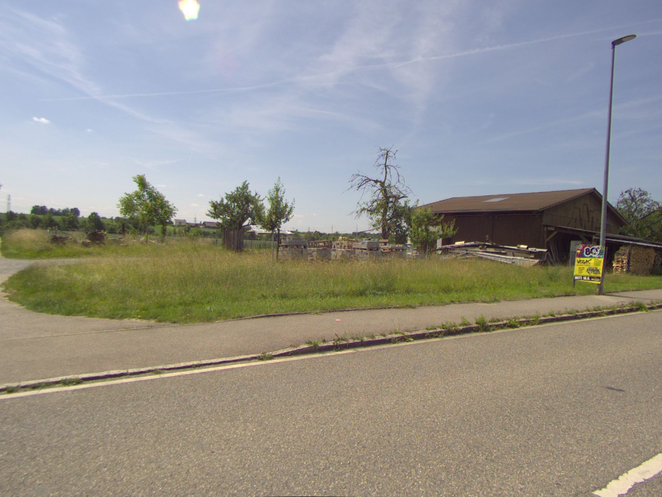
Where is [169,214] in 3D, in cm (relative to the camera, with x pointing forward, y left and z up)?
(3234, 1309, 265)

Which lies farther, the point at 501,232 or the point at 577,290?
the point at 501,232

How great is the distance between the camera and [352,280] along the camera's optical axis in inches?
403

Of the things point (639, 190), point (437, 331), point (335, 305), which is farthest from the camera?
point (639, 190)

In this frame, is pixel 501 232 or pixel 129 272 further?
pixel 501 232

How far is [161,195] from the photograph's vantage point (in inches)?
1195

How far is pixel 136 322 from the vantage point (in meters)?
6.41

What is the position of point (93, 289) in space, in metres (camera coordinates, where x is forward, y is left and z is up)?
(9.05, 5.45, -0.91)

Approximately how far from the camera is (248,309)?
741 cm

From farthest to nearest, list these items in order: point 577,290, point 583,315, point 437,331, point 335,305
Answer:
point 577,290, point 583,315, point 335,305, point 437,331

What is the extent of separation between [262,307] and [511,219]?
31734 millimetres

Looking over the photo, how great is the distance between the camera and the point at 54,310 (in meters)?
7.48

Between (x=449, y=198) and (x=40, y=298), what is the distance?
135 ft

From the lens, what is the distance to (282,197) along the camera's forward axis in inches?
660

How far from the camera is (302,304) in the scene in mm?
8082

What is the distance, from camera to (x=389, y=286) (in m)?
10.8

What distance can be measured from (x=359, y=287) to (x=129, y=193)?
27.4 meters

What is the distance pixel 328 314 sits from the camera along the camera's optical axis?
7523 millimetres

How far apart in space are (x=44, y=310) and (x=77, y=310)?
77 cm

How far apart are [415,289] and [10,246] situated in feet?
76.4

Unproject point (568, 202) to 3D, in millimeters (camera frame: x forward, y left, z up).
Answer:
(35780, -20061, 3741)

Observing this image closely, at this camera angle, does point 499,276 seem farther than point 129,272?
Yes

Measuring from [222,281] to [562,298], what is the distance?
9155 mm
